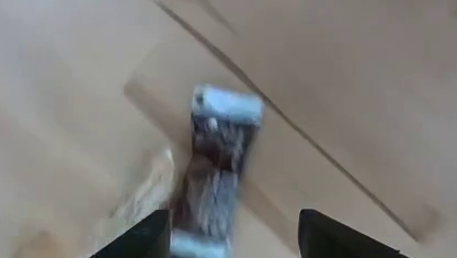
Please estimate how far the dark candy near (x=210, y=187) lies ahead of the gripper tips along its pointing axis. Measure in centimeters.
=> Approximately 5.9 cm.
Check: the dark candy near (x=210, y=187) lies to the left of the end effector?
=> Yes.
